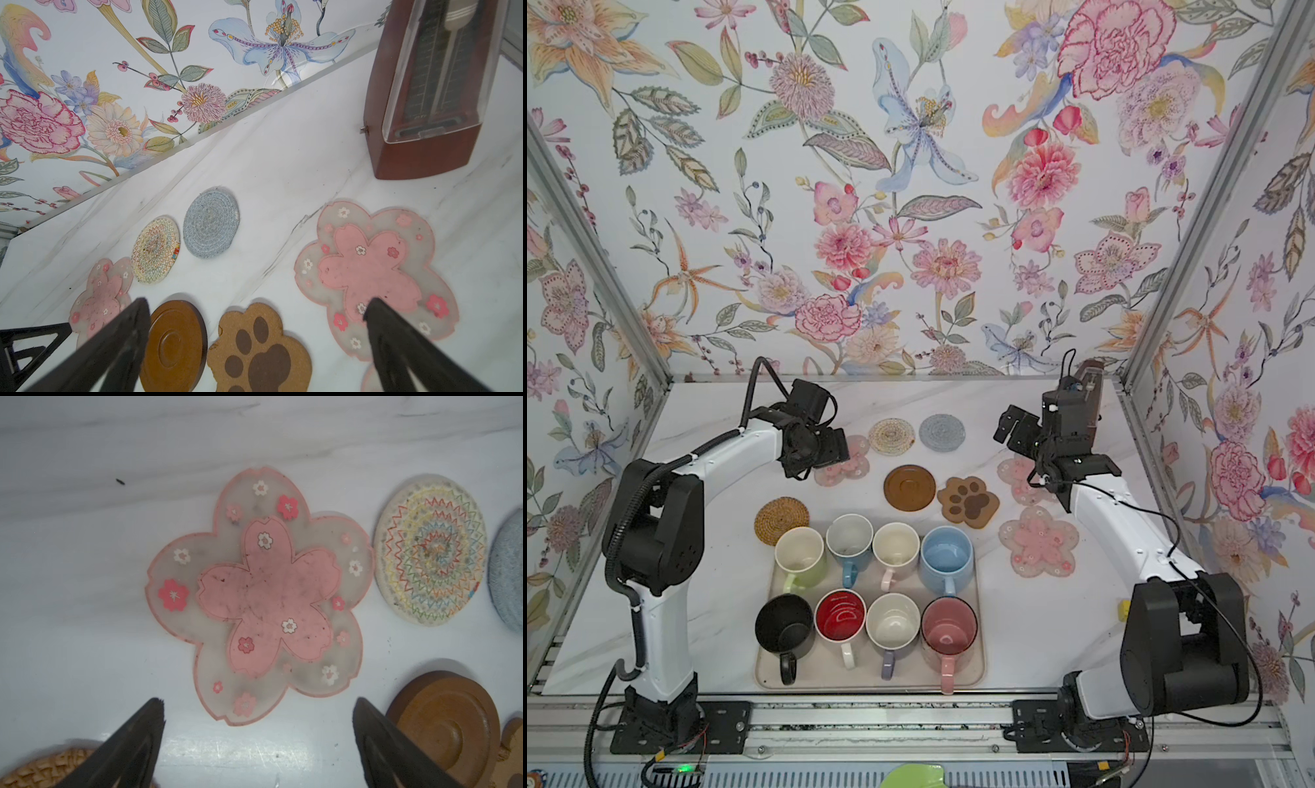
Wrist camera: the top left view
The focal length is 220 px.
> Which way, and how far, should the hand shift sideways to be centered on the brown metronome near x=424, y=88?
14.4 cm to the right
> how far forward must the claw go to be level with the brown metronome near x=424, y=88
13.3 cm
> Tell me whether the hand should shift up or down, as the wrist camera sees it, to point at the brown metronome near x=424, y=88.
up
